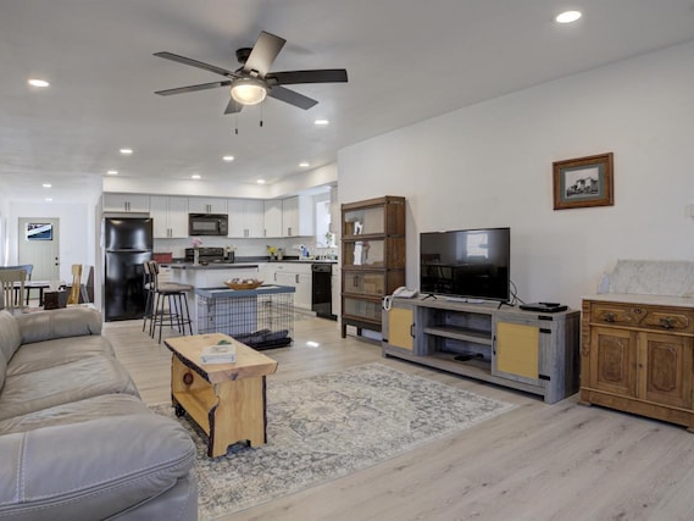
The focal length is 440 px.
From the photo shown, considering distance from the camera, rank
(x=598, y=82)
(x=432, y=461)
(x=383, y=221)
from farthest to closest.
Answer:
(x=383, y=221) > (x=598, y=82) > (x=432, y=461)

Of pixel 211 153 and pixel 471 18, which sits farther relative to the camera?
pixel 211 153

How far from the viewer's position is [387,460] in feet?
7.78

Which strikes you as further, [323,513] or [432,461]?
[432,461]

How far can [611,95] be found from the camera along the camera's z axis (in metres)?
3.44

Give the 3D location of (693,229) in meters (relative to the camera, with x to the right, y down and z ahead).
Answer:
(2.36, -0.21, 3.09)

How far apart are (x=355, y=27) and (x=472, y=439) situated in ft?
8.60

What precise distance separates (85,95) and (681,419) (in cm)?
507

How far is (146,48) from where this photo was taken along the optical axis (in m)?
2.99

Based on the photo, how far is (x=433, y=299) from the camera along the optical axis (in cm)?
434

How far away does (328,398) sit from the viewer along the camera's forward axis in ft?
10.8

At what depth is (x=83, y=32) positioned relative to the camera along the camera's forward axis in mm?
2747

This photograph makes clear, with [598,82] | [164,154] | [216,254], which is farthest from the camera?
[216,254]

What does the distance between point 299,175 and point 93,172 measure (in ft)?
11.3

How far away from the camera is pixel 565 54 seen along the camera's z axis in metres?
3.23

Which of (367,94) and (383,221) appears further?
(383,221)

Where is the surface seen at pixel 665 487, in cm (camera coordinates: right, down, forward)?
(151, 108, 215)

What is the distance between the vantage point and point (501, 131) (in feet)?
13.6

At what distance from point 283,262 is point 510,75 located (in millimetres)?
5705

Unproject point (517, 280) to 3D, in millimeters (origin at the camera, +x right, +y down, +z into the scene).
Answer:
(1540, 176, 4050)

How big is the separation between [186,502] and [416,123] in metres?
4.52

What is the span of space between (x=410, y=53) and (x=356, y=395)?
2.54 metres

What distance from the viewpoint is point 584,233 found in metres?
3.59
